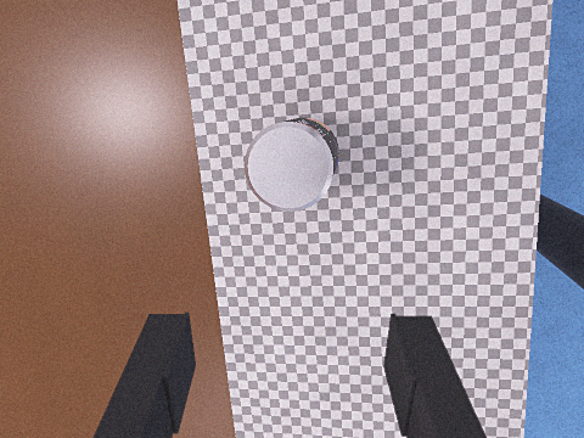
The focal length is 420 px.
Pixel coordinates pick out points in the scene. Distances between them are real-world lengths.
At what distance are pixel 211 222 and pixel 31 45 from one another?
27.7 cm

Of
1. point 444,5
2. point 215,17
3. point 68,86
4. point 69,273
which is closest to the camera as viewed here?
point 444,5

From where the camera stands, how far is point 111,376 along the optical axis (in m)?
0.564

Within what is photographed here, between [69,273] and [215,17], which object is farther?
[69,273]

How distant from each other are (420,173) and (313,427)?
34.2 cm

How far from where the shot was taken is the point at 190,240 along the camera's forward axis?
494 mm

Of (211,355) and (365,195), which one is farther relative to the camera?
(211,355)

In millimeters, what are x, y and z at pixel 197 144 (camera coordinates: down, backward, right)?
(-82, -463, -103)

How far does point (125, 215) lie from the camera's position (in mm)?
499

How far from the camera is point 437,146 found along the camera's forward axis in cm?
42.7

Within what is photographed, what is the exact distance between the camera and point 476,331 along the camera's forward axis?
47.1 centimetres

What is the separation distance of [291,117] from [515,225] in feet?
0.830

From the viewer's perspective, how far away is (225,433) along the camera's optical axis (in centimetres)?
56.0

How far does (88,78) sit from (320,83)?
0.256m

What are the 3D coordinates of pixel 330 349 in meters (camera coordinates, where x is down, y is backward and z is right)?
(0.155, -0.504, 0.045)

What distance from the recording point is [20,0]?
0.451 m

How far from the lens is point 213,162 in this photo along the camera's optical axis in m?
0.465
